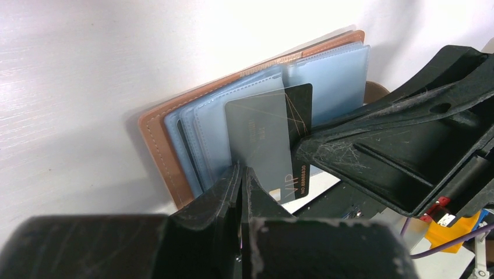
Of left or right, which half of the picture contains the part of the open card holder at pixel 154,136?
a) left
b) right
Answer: a
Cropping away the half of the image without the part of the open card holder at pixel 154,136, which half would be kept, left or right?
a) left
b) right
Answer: a
